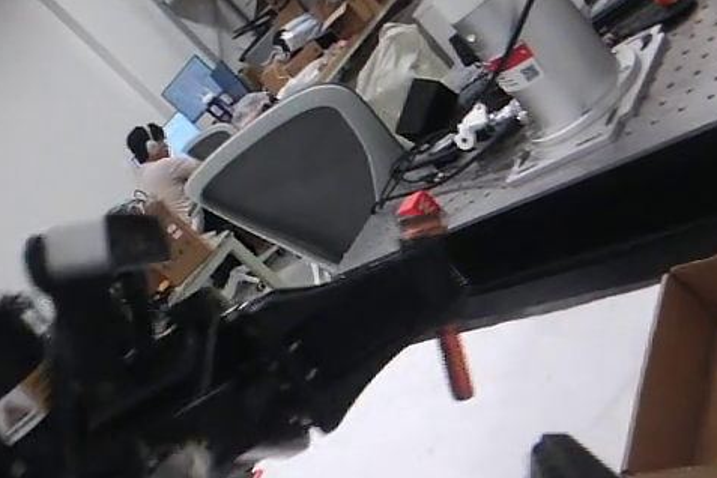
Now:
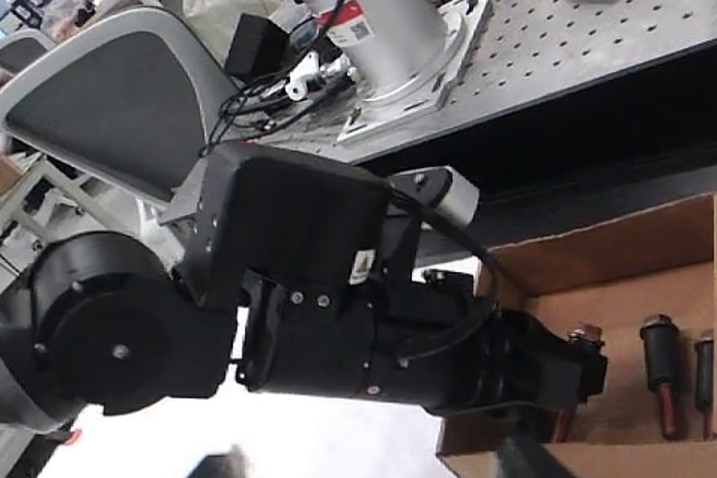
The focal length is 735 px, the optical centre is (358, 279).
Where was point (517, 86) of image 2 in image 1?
[699, 110]
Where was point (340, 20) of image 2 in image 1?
[510, 65]
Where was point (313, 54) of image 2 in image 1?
[482, 106]
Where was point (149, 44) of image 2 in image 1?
[327, 117]
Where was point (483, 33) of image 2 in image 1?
[659, 67]
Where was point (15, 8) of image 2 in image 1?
[210, 107]
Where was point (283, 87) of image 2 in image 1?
[452, 140]
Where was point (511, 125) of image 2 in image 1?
[694, 149]
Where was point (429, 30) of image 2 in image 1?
[601, 66]
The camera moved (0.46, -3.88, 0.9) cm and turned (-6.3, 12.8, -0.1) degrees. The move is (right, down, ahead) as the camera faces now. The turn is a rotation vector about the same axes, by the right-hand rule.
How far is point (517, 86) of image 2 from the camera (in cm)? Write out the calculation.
Match in image 1: (699, 110)
Lens distortion: small
Corrected for the turn = (699, 110) rotated by (6.3, -12.8, 0.1) degrees = (523, 39)
Parallax in y = 39 - 86 = -47 px
Pixels from centre = 39 - 279 = -240 px
Depth = (focal length × move down - pixels from centre × move ahead) / parallax = (735 × (-3.88) - (-240) × 0.9) / (-47) = (-2851.8 - (-216)) / (-47) = -2635.8 / (-47) = 56.1 cm
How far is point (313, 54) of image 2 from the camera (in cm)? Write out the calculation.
Match in image 1: (482, 106)
Lens distortion: small
Corrected for the turn = (482, 106) rotated by (6.3, -12.8, 0.1) degrees = (318, 21)
Parallax in y = 21 - 54 = -33 px
Pixels from centre = 21 - 279 = -258 px
Depth = (focal length × move down - pixels from centre × move ahead) / parallax = (735 × (-3.88) - (-258) × 0.9) / (-33) = (-2851.8 - (-232.2)) / (-33) = -2619.6 / (-33) = 79.4 cm
